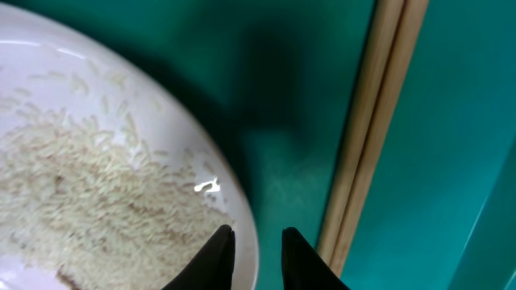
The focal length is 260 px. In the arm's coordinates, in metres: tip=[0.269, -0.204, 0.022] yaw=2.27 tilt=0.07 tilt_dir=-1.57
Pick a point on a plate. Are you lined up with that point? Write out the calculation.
Plate: at (63, 72)
Going straight down, the gripper lands at: (260, 195)
Gap right in the picture ≈ -0.076 m
Gap up in the picture ≈ 0.054 m
Picture right, in the arm's axes = (cos(yaw), sin(yaw)) = (cos(2.27), sin(2.27)) = (-0.644, 0.765)
Picture up, in the arm's axes = (-sin(yaw), cos(yaw)) = (-0.765, -0.644)
Move = gap right × picture right + gap up × picture up = -0.076 × (-0.644, 0.765) + 0.054 × (-0.765, -0.644) = (0.008, -0.093) m
New position = tip + move = (0.269, -0.204) + (0.008, -0.093) = (0.277, -0.297) m
Distance to move = √(0.008² + (-0.093)²) = 0.093 m
Lined up (within 0.02 m)? 0.093 ≥ 0.02, so no
